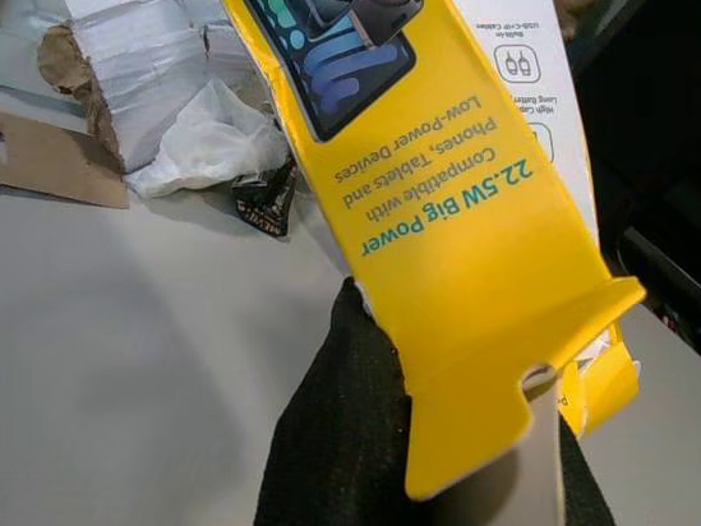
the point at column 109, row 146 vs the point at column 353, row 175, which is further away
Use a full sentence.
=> Comparing the point at column 109, row 146 with the point at column 353, row 175, the object at greater depth is the point at column 109, row 146.
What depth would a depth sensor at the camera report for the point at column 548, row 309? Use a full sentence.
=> The distance from the camera to the point at column 548, row 309 is 7.6 cm.
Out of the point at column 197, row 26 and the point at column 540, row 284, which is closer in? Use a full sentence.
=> For the point at column 197, row 26 versus the point at column 540, row 284, closer to the camera is the point at column 540, row 284.
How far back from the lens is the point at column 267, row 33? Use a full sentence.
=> The camera sees the point at column 267, row 33 at a depth of 9.6 cm.
